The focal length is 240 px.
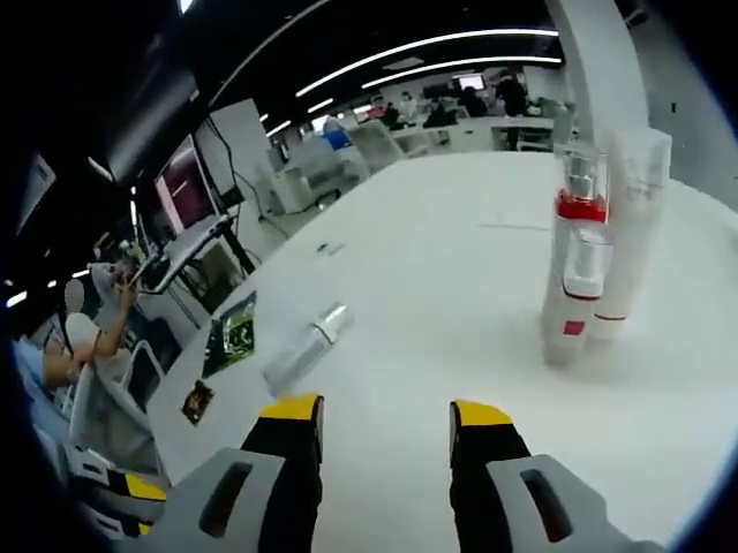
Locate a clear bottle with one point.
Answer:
(302, 351)

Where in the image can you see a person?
(92, 346)

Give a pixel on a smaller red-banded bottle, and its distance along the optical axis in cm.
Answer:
(567, 311), 12.8 cm

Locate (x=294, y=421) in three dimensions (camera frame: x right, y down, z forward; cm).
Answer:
(-3.4, 4.9, 7.7)

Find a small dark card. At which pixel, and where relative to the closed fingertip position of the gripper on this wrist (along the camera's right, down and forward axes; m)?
(196, 400), offset (-0.280, 0.103, 0.114)

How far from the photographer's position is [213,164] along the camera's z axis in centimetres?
315.3

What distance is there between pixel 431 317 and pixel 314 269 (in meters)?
0.238

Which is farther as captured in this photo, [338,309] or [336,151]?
[336,151]

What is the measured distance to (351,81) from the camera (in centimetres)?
372.7

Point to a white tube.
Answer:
(634, 230)

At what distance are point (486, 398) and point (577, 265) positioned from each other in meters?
0.121

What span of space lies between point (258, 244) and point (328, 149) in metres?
1.336

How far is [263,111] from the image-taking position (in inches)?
135.37

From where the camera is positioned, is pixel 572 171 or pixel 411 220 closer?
pixel 572 171

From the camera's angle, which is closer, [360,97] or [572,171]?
[572,171]

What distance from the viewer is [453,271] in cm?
29.7

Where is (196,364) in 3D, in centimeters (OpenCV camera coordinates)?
(-31.5, 12.6, 30.2)

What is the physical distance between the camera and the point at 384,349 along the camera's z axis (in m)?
0.239

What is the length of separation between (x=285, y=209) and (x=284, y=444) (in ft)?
12.226

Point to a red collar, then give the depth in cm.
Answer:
[575,207], 11.0 cm

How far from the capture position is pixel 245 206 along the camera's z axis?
5.461ft

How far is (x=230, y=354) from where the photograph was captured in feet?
0.976

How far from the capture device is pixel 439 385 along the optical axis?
19.2 centimetres
